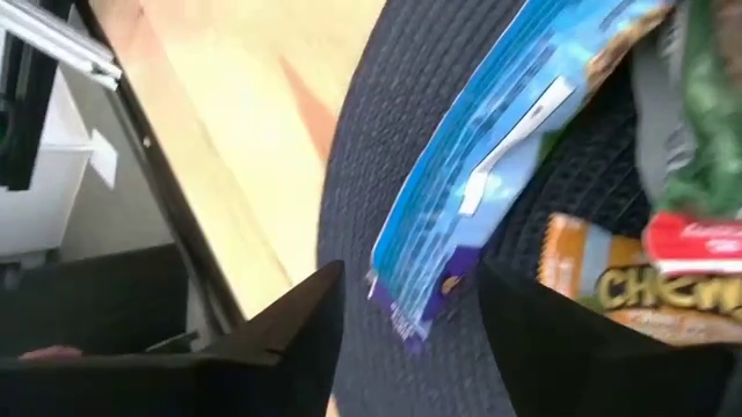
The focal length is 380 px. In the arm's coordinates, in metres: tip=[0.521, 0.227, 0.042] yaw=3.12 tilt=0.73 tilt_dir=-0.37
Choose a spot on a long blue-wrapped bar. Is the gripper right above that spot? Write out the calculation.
Long blue-wrapped bar: pixel (487, 198)
Where the gripper would land: (437, 263)
Offset right in the image ≈ 0.015 m
Offset up in the image ≈ 0.022 m
Image right, in the arm's axes = (cos(yaw), sin(yaw)) = (cos(3.12), sin(3.12)) = (-1.000, 0.022)
Image up, in the arm's axes = (-sin(yaw), cos(yaw)) = (-0.022, -1.000)
Move = offset right · image right + offset up · image up = 0.015 · (-1.000, 0.022) + 0.022 · (-0.022, -1.000) = (-0.015, -0.022) m
New position = tip + move = (0.521, 0.227) + (-0.015, -0.022) = (0.506, 0.205) m
Distance to move = √((-0.015)² + (-0.022)²) = 0.027 m
Lined up (within 0.02 m)? 0.027 ≥ 0.02, so no
